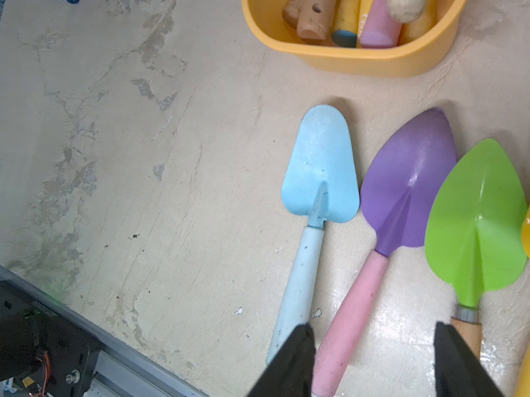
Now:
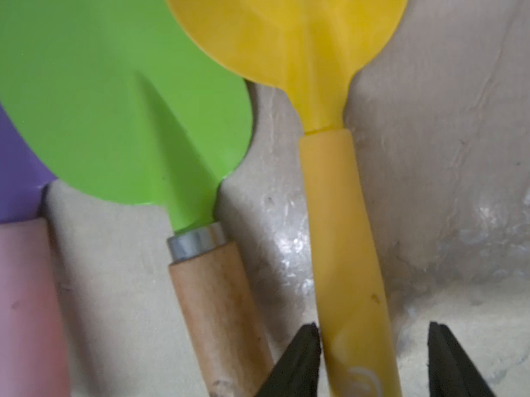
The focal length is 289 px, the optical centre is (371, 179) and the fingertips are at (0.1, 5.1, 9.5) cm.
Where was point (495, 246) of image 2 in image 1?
out of view
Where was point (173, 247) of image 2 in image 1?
[458, 310]
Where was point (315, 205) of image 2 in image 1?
out of view
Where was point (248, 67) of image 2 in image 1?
out of view
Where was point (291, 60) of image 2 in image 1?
out of view
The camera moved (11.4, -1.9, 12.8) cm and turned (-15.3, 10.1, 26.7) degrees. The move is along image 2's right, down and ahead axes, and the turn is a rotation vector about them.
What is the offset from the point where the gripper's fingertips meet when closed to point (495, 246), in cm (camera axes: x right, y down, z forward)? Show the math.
In image 1: out of view, so can't triangulate
Depth ≈ 11.0 cm
Right of the camera ≈ 4.7 cm
Down from the camera ≈ 2.4 cm
Offset = (right, down, depth) − fingertips = (4.7, 2.4, 11.0) − (0.1, 5.1, 9.5) = (4.6, -2.7, 1.5) cm
Between the fingers? no
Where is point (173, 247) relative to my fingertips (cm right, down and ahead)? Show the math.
In image 1: (458, 310)
Lens distortion: small
Corrected for the turn = (458, 310) rotated by (15.3, -10.1, -26.7) degrees = (430, 189)
Parallax in x = 430 − 173 = 257 px
Pixels from centre = 430 − 371 = 59 px
Depth = (focal length × move right − pixels from centre × move ahead) / parallax = (289 × 11.4 − 59 × 12.8) / 257 = (3294.6 − 755.2) / 257 = 2539.4 / 257 = 9.9 cm
Right of the camera = (x − centre x) × depth / focal length = (173 − 371) × 9.9 / 289 = -6.8 cm
Down from the camera = (y − centre y) × depth / focal length = (247 − 179) × 9.9 / 289 = 2.3 cm
Offset = (right, down, depth) − fingertips = (-6.8, 2.3, 9.9) − (0.1, 5.1, 9.5) = (-6.9, -2.8, 0.4) cm
Between the fingers? no
